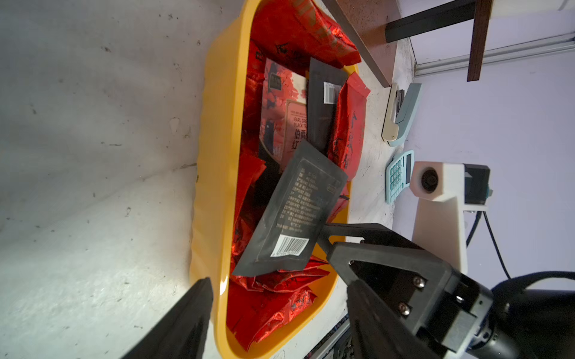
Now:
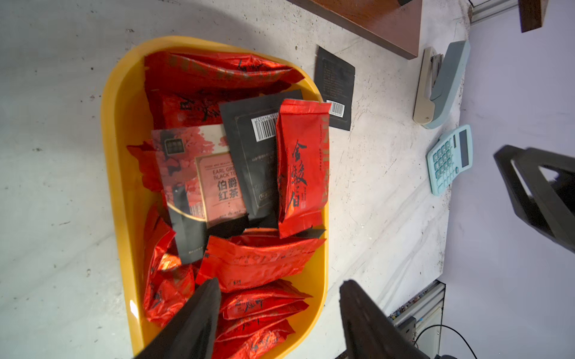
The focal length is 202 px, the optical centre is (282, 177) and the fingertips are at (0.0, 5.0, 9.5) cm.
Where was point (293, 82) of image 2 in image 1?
[345, 64]
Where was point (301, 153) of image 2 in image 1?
[353, 123]
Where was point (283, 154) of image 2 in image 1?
[343, 119]
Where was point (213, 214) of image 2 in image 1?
[285, 160]
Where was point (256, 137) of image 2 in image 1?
[324, 99]
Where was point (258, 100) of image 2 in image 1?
[329, 68]
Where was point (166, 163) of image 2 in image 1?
[267, 95]
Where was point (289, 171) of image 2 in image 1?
[347, 134]
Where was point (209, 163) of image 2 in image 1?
[293, 108]
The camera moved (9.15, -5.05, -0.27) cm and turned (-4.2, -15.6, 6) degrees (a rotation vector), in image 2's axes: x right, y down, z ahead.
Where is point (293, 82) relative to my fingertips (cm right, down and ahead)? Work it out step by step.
Same point in image 1: (345, 64)
Lens distortion: small
With the camera's turn undone = (345, 64) rotated by (4.2, 15.6, -6) degrees = (402, 16)
Parallax in x = 402 - 293 = 109 px
Pixels from centre = 402 - 282 = 120 px
Depth = (focal length * move right - pixels from centre * move ahead) / parallax = (202 * 9.15 - 120 * (-0.27)) / 109 = (1848.3 - (-32.4)) / 109 = 1880.7 / 109 = 17.3 cm
Right of the camera ~ 0.9 cm
Down from the camera ~ -7.6 cm
Offset = (right, down, depth) - fingertips = (0.9, -7.6, 17.3) - (0.0, 5.0, 9.5) = (0.9, -12.6, 7.8) cm
Is that point where the fingertips would close? no
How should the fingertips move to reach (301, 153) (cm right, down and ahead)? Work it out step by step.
Same point in image 1: (353, 123)
Lens distortion: small
With the camera's turn undone = (353, 123) rotated by (4.2, 15.6, -6) degrees = (418, 86)
Parallax in x = 418 - 301 = 117 px
Pixels from centre = 418 - 282 = 136 px
Depth = (focal length * move right - pixels from centre * move ahead) / parallax = (202 * 9.15 - 136 * (-0.27)) / 117 = (1848.3 - (-36.72)) / 117 = 1885.02 / 117 = 16.1 cm
Right of the camera = (x - centre x) * depth / focal length = (301 - 282) * 16.1 / 202 = 1.5 cm
Down from the camera = (y - centre y) * depth / focal length = (153 - 177) * 16.1 / 202 = -1.9 cm
Offset = (right, down, depth) - fingertips = (1.5, -1.9, 16.1) - (0.0, 5.0, 9.5) = (1.5, -6.9, 6.6) cm
Is that point where the fingertips would close? no
